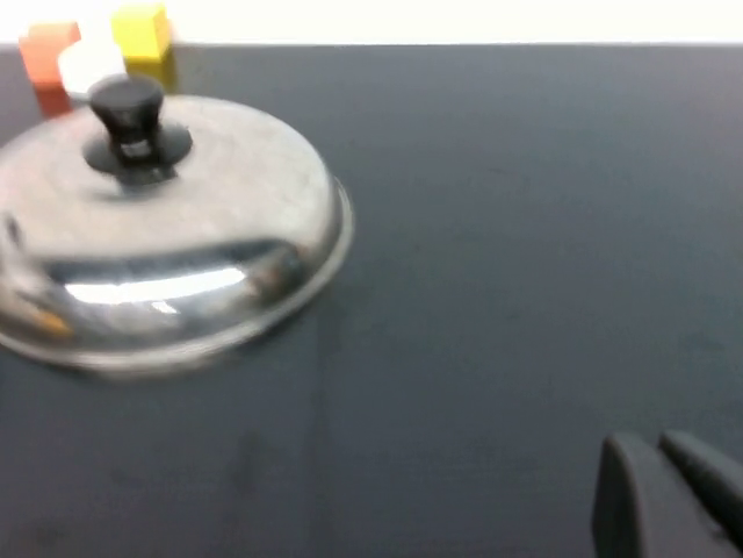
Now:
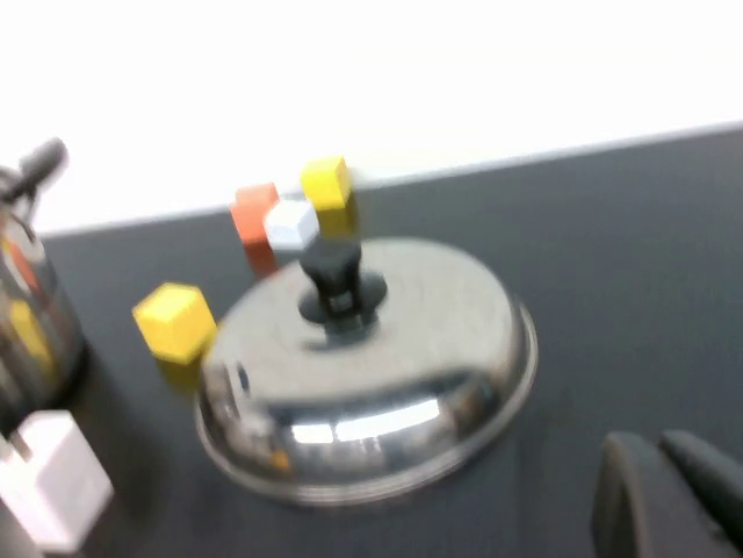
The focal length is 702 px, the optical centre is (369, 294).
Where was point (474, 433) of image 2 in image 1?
[277, 302]
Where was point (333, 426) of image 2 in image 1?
[117, 286]
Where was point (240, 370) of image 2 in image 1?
[9, 219]
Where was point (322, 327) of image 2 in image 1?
[110, 177]
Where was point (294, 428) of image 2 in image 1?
[70, 286]
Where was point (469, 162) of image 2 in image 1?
[303, 30]
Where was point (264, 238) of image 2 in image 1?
[58, 80]
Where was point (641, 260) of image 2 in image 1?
[462, 148]
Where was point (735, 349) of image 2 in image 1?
[537, 237]
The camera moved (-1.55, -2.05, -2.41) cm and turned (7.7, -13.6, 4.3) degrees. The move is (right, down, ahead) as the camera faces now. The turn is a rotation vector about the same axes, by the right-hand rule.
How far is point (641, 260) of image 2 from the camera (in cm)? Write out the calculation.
In image 1: (462, 148)
Lens distortion: small
Corrected for the turn = (462, 148) rotated by (-7.7, 13.6, -4.3) degrees = (628, 226)
Shift in y = 226 - 260 = -34 px
Pixels from centre = 226 - 294 = -68 px
Depth = (focal length · move down - pixels from centre · move ahead) / shift = (702 · (-2.05) - (-68) · (-2.41)) / (-34) = (-1439.1 - 163.88) / (-34) = -1602.98 / (-34) = 47.1 cm
